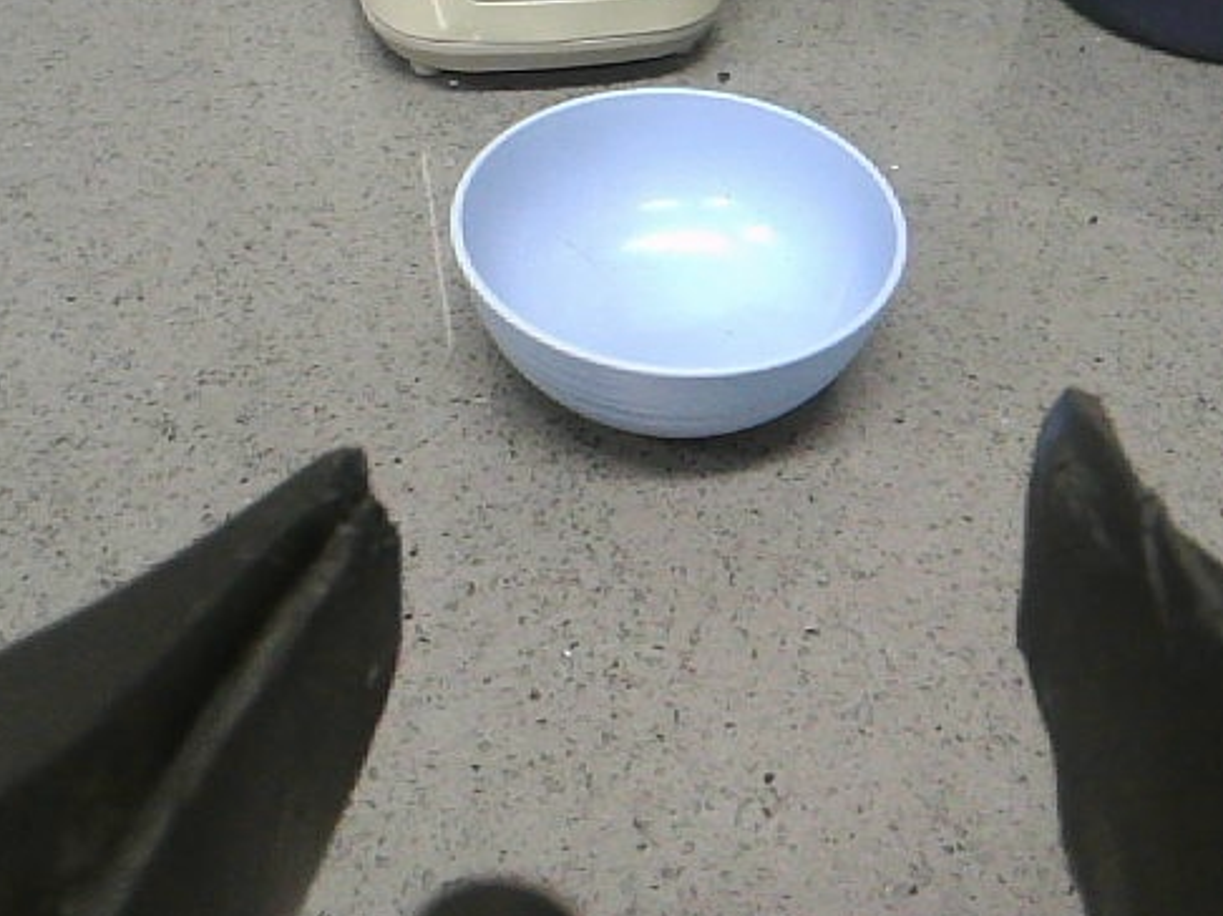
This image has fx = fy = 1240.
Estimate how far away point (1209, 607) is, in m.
0.090
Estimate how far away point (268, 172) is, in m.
0.450
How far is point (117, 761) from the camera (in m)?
0.064
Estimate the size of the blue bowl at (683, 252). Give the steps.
Actual size ≈ 12.5 cm
Edges: (461, 262), (902, 262)
Size in pixels = 902 − 461 = 441 px
